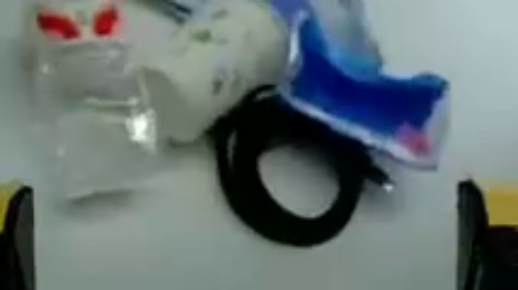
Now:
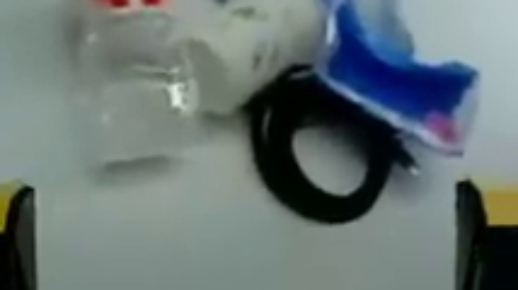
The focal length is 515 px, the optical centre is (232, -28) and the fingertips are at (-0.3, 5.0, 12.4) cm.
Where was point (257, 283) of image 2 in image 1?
out of view
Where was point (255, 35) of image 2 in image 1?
[214, 60]
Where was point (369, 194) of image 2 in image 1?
[340, 214]
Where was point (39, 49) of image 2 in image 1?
out of view
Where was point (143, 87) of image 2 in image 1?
[98, 121]
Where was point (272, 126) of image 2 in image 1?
[237, 151]
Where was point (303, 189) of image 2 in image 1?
[272, 213]
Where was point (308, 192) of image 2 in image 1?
[277, 215]
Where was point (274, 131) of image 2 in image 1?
[240, 155]
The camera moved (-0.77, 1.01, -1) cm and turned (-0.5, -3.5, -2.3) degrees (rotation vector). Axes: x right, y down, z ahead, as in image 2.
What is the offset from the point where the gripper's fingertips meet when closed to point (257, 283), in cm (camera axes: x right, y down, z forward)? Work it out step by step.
Same point in image 1: out of view, so can't triangulate
Depth by eye ≈ 24.4 cm
Right of the camera ≈ 1.4 cm
Down from the camera ≈ 17.0 cm
From the fingertips = (right, down, depth) - fingertips = (1.4, 17.0, 24.4) - (-0.3, 5.0, 12.4) = (1.7, 12.0, 12.0) cm
Between the fingers? no
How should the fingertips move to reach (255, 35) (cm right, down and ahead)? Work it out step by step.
Same point in image 1: (214, 60)
Lens distortion: small
Without the rotation = (214, 60) rotated by (0.5, 3.5, 2.3) degrees = (242, 55)
Parallax in y = 55 - 35 = 20 px
Pixels from centre = 55 - (-28) = 83 px
Depth = (focal length × move down - pixels from centre × move ahead) / parallax = (515 × 1.01 - 83 × (-1)) / 20 = (520.15 - (-83)) / 20 = 603.15 / 20 = 30.2 cm
Right of the camera = (x - centre x) × depth / focal length = (255 - 232) × 30.2 / 515 = 1.3 cm
Down from the camera = (y - centre y) × depth / focal length = (35 - (-28)) × 30.2 / 515 = 3.7 cm
From the fingertips = (right, down, depth) - fingertips = (1.3, 3.7, 30.2) - (-0.3, 5.0, 12.4) = (1.6, -1.3, 17.8) cm
Between the fingers? no
